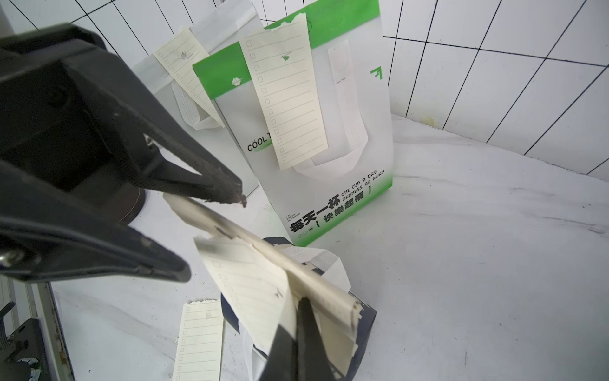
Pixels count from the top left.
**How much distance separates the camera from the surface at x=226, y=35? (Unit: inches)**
It's about 13.7 in away.

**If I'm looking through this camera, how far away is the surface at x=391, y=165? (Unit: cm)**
It's roughly 34.2 cm from the lens.

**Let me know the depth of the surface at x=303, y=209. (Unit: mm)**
Estimated at 302 mm.

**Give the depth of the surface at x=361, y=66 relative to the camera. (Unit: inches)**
Depth: 9.7 in.

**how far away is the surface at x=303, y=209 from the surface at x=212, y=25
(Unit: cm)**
About 30.4 cm apart.

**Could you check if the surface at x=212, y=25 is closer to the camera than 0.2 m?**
no

